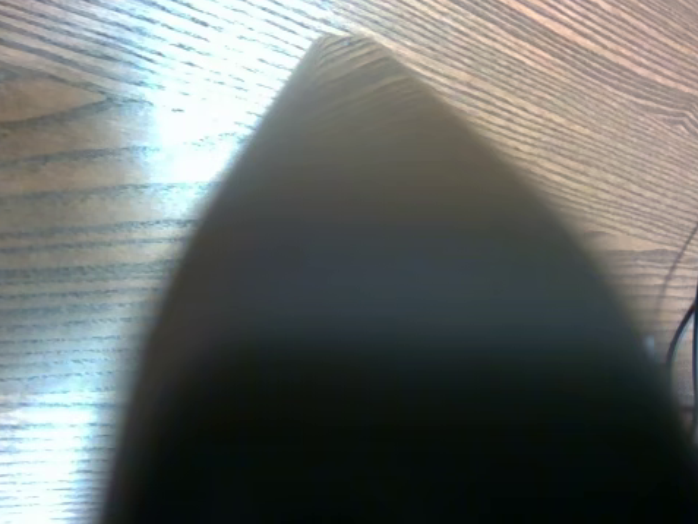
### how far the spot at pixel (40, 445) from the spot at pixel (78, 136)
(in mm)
Straight line: 128 millimetres.

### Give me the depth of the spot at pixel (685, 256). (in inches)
Estimated at 15.5 inches.

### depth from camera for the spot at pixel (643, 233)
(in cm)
Close to 35.7 centimetres.

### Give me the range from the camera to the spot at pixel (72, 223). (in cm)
It's 17.0 centimetres away.

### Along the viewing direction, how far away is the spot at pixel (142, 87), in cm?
The camera is 17.0 centimetres from the spot at pixel (142, 87).

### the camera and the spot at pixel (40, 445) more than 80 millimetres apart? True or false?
true

